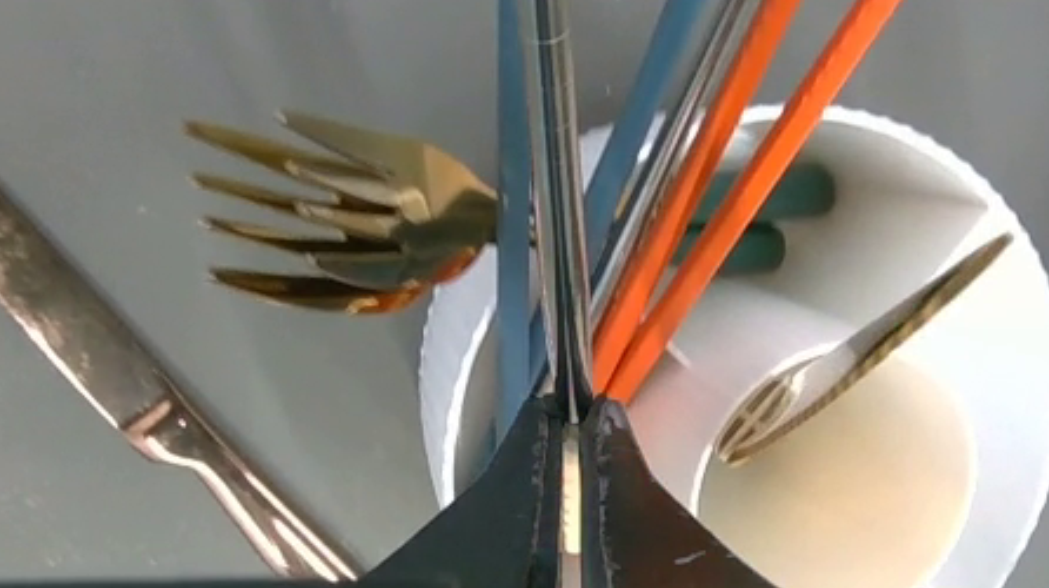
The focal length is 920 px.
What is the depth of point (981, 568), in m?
0.23
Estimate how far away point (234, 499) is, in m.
0.27
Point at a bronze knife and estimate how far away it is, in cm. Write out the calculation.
Pixel: (45, 292)
Opposite edges: (64, 373), (121, 320)
Apparent size = √((121 − 64)² + (373 − 320)²) = 78 px
Actual size ≈ 2.1 cm
Depth = focal length × actual size / apparent size = 920 × 2.1 / 78 = 24.8 cm
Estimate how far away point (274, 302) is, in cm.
25.6
